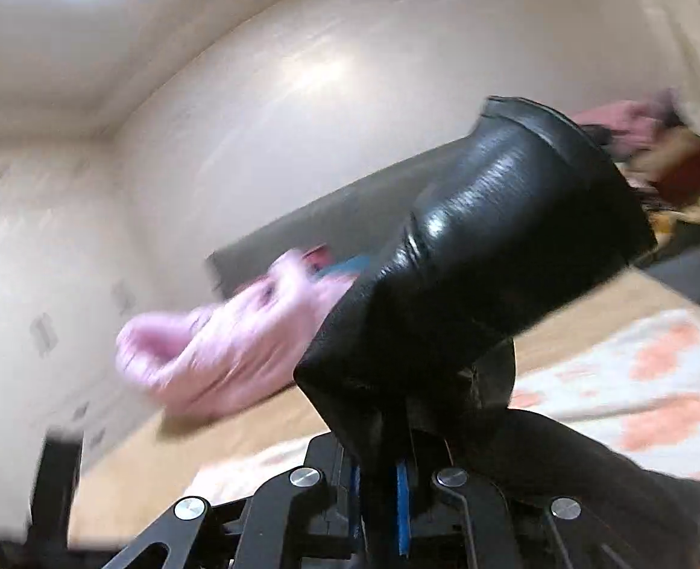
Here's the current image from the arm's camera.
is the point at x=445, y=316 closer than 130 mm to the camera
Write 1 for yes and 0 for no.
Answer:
1
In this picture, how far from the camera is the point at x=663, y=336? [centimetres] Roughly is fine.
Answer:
43
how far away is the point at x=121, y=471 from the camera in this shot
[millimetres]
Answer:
981
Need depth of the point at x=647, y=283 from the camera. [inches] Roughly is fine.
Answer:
25
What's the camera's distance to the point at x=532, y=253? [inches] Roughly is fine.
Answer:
3
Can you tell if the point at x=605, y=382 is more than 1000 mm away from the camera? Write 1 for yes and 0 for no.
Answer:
0
